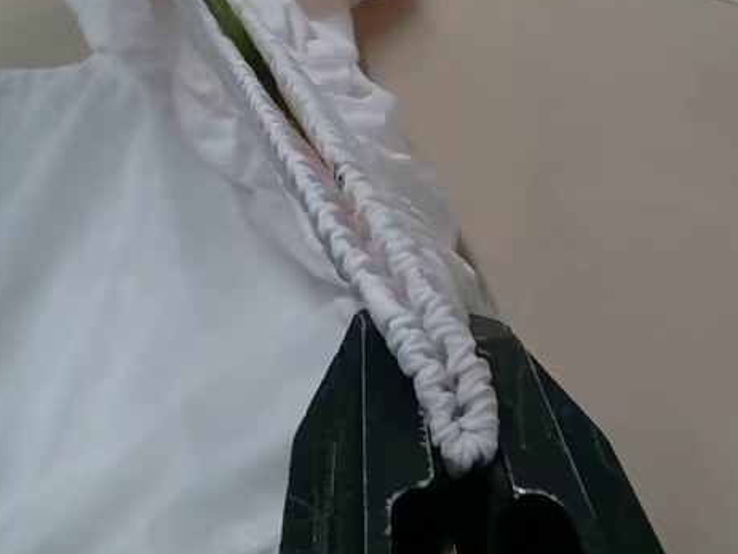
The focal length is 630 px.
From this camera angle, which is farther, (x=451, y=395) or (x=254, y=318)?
(x=254, y=318)

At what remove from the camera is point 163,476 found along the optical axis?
0.19m

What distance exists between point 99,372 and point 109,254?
0.179 feet

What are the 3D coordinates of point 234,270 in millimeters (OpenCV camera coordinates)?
(-49, -2, 235)

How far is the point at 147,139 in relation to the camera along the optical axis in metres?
0.28

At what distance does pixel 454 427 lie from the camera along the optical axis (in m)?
0.06

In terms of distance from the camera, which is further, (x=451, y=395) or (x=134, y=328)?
(x=134, y=328)

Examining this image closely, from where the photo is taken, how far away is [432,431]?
6.3cm

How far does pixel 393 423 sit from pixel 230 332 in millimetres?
165

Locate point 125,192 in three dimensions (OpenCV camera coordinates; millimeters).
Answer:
(-104, -36, 272)

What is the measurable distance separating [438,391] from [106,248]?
0.22 meters

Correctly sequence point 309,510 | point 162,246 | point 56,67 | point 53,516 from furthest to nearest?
point 56,67 → point 162,246 → point 53,516 → point 309,510

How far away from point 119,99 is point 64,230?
7.3cm

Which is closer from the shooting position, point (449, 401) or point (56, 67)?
point (449, 401)

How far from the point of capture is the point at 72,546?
0.19 m

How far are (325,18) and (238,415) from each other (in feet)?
0.53

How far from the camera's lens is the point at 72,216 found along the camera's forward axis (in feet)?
0.88

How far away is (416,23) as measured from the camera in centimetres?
30.6

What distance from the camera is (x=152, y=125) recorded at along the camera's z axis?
0.29 meters

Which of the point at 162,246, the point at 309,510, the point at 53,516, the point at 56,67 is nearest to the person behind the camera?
the point at 309,510

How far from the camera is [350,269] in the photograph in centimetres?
7.7

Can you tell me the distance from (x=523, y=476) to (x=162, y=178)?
0.24 metres

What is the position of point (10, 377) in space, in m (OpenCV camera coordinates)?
(-0.129, 0.036, 0.227)
